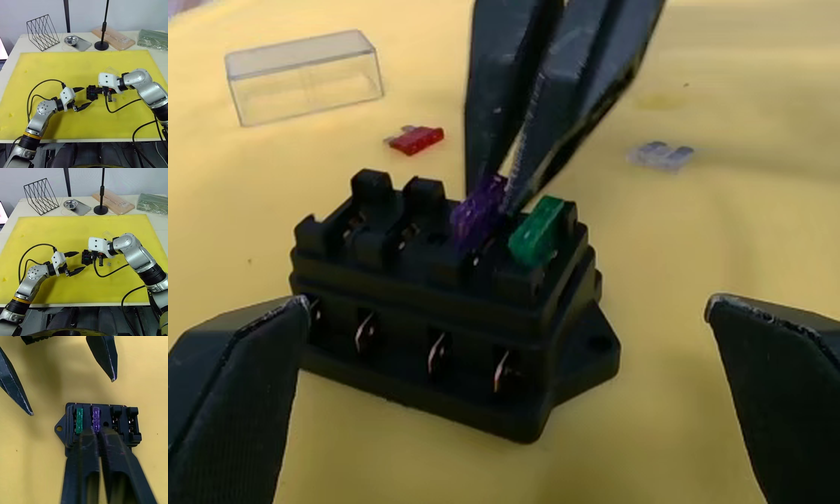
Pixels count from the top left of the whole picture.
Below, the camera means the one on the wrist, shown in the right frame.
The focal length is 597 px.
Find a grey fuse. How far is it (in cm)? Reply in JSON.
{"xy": [663, 156], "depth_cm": 20.8}
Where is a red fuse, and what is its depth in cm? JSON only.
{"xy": [415, 139], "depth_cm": 23.2}
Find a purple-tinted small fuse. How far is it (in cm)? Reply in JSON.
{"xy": [477, 214], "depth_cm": 12.6}
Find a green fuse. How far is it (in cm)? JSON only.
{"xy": [533, 230], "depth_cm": 11.8}
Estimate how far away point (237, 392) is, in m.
0.07
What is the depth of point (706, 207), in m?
0.18
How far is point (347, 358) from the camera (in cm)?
13.5
